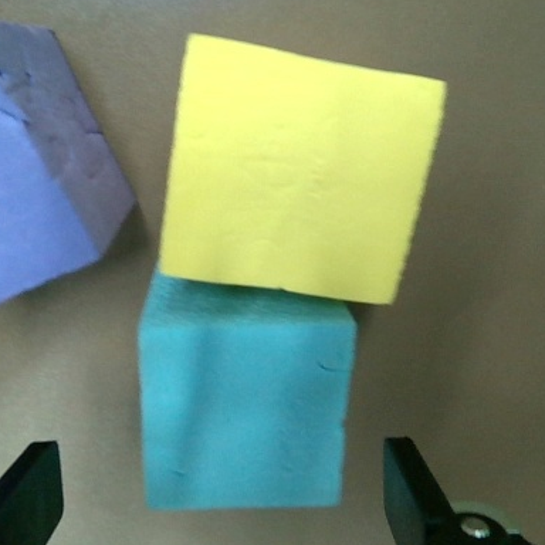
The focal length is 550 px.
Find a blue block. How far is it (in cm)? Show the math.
Position in the image: (246, 395)
Opposite edges: (139, 388), (347, 409)
Apparent span = √((347 - 139)² + (409 - 388)²) = 209 px
Physical span ≈ 5.5 cm
Distance = focal length × physical span / apparent span = 550 × 5.5 / 209 = 14.5 cm
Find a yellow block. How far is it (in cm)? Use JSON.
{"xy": [300, 168], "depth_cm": 13.3}
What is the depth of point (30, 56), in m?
0.147
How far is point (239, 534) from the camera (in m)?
0.240
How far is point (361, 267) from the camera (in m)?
0.142
